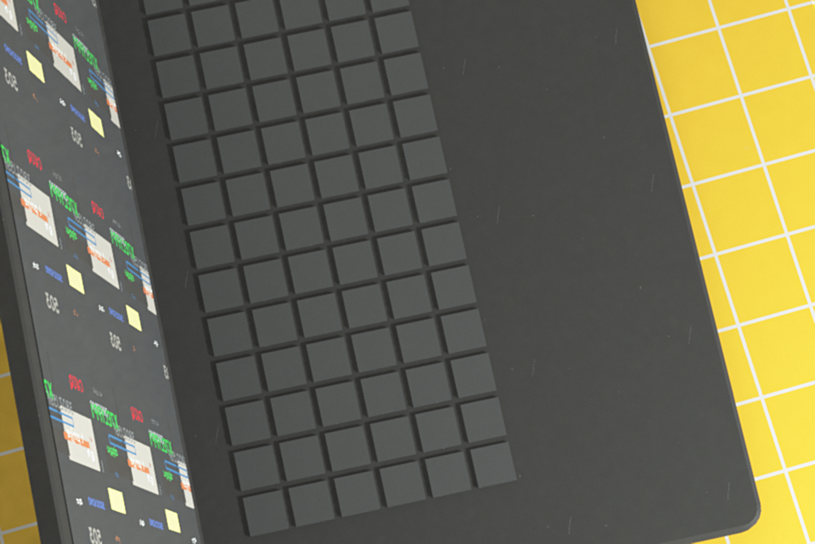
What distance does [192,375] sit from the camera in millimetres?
969

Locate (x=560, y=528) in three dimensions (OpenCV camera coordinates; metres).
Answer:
(0.062, 0.104, 0.956)

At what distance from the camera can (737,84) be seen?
101.2 cm

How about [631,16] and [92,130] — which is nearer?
[92,130]

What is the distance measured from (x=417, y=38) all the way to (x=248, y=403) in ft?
0.566

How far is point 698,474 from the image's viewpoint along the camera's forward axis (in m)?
0.962

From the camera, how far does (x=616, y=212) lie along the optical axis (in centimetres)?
98.6

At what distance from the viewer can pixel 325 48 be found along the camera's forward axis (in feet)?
3.282

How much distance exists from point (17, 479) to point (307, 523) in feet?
0.403

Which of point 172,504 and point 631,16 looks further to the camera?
point 631,16

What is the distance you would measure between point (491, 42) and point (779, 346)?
17.8cm

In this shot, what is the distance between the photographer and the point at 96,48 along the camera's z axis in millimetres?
976

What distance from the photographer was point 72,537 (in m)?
0.757

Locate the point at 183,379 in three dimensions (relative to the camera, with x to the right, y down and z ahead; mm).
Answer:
(-92, 44, 969)

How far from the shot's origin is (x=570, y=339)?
97.4cm

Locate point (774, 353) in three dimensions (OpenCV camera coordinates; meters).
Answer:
(0.154, 0.034, 0.986)

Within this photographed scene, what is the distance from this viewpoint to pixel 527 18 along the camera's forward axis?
1.005 metres

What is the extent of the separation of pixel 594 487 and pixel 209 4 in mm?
263

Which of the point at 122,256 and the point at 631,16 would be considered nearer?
the point at 122,256

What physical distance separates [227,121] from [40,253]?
204 mm

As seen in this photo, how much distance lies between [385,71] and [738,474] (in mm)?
225
